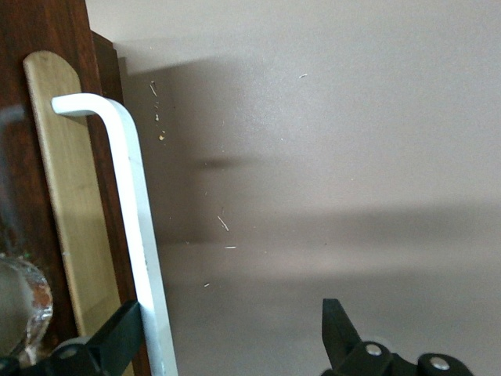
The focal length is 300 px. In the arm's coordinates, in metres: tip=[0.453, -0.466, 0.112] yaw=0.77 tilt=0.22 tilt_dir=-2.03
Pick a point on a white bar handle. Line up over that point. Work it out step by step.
White bar handle: at (84, 103)
Where the gripper would land: (269, 236)
Error right in the picture ≈ -0.061 m
Error up in the picture ≈ 0.107 m
Picture right, in the arm's axes = (cos(yaw), sin(yaw)) = (cos(0.77), sin(0.77)) = (0.718, 0.696)
Picture up, in the arm's axes = (-sin(yaw), cos(yaw)) = (-0.696, 0.718)
Move = error right × picture right + error up × picture up = -0.061 × (0.718, 0.696) + 0.107 × (-0.696, 0.718) = (-0.118, 0.034) m
Goal = tip + move = (0.453, -0.466) + (-0.118, 0.034) = (0.335, -0.432) m
Length of the move = √((-0.118)² + 0.034²) = 0.123 m
Lined up already (within 0.02 m)? 0.123 ≥ 0.02, so no
